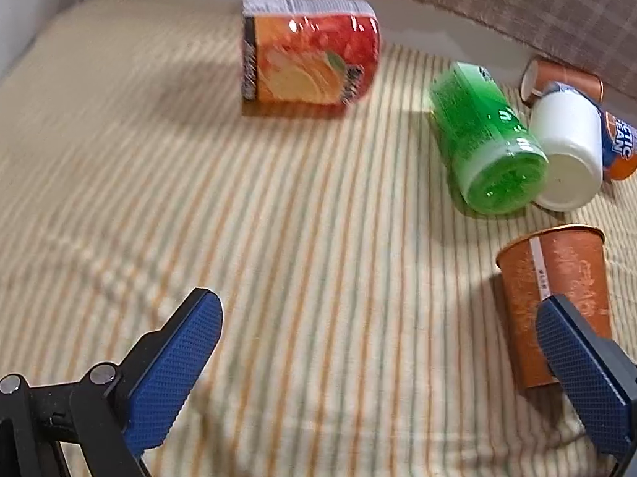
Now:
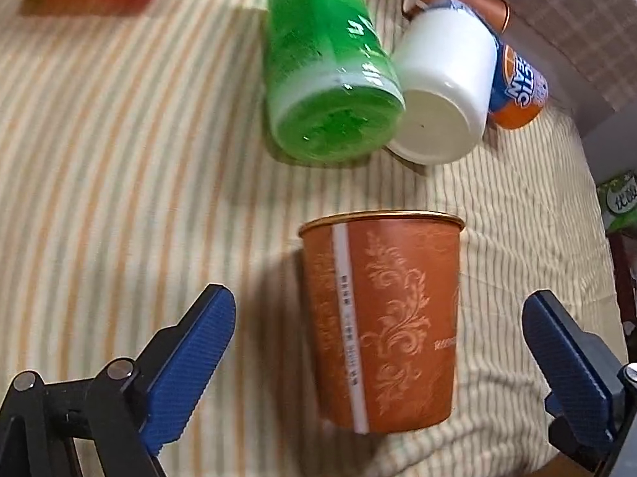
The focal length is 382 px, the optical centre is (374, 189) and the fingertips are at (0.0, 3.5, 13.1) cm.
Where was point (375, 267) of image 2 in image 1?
[560, 260]
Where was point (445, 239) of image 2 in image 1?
[597, 244]
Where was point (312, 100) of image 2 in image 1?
[491, 166]
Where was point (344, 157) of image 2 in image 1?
[511, 209]
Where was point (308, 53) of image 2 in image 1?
[482, 135]
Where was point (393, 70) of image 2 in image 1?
[536, 140]
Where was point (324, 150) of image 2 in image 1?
[499, 204]
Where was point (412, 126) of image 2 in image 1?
[552, 182]
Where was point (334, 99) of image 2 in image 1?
[505, 164]
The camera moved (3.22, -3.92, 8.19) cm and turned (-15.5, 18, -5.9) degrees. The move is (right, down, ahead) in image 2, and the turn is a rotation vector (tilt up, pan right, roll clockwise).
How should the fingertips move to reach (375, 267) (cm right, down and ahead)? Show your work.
Match in image 1: (560, 260)
Lens distortion: too large to triangulate
Estimated depth ≈ 13.6 cm
Right of the camera = (x − centre x) × depth / focal length = (375 − 374) × 13.6 / 382 = 0.0 cm
Down from the camera = (y − centre y) × depth / focal length = (267 − 189) × 13.6 / 382 = 2.8 cm
From the fingertips = (right, down, depth) − fingertips = (0.0, 2.8, 13.6) − (0.0, 3.5, 13.1) = (0.0, -0.7, 0.5) cm
Between the fingers? maybe
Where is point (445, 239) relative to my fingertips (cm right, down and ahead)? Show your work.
Match in image 1: (597, 244)
Lens distortion: too large to triangulate
Estimated depth ≈ 14.9 cm
Right of the camera = (x − centre x) × depth / focal length = (445 − 374) × 14.9 / 382 = 2.8 cm
Down from the camera = (y − centre y) × depth / focal length = (239 − 189) × 14.9 / 382 = 2.0 cm
From the fingertips = (right, down, depth) − fingertips = (2.8, 2.0, 14.9) − (0.0, 3.5, 13.1) = (2.8, -1.5, 1.8) cm
Between the fingers? no
